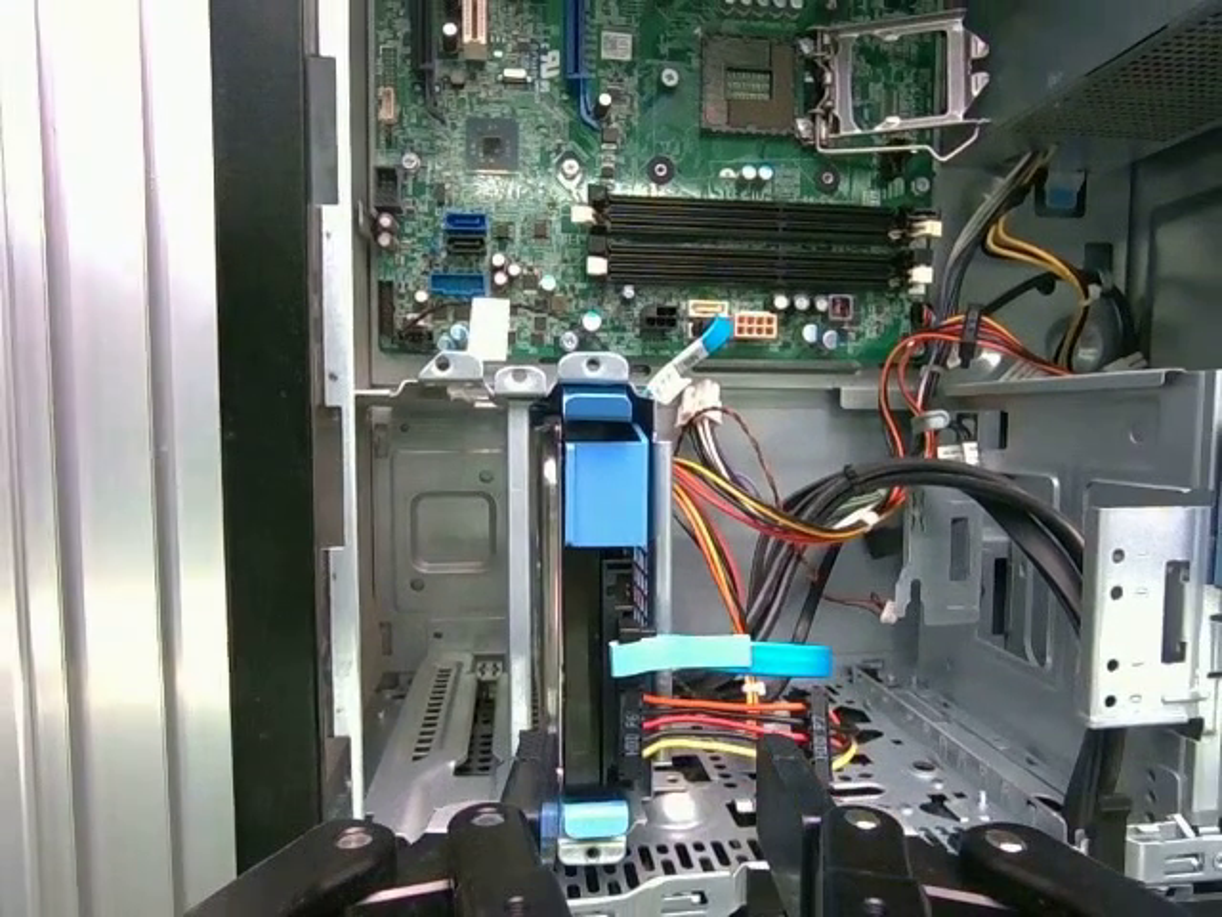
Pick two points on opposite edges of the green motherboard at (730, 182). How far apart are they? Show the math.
Actual size: about 24.4 cm
Endpoints: (373, 182), (930, 182)
Size in the image = 930 - 373 = 557 px
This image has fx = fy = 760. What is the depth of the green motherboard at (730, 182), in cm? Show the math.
Distance from the camera = focal length * actual size / size in the image = 760 * 24.4 / 557 = 33.3 cm
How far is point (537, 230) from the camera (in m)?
0.319
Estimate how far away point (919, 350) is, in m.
0.343
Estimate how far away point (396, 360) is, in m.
0.324
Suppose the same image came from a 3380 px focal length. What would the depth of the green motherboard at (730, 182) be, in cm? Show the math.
Distance from the camera = focal length * actual size / size in the image = 3380 * 24.4 / 557 = 148.1 cm
